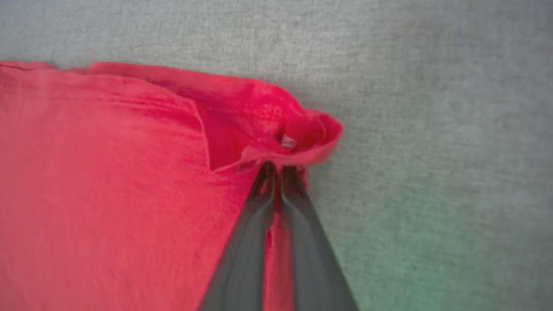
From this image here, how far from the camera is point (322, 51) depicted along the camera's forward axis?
9.9 cm

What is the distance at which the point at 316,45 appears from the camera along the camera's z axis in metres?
0.101

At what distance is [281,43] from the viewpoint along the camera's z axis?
10.8cm

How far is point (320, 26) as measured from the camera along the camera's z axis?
0.328ft

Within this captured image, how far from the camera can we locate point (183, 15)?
0.405 ft

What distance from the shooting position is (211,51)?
0.391 feet

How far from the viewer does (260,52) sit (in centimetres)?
11.2
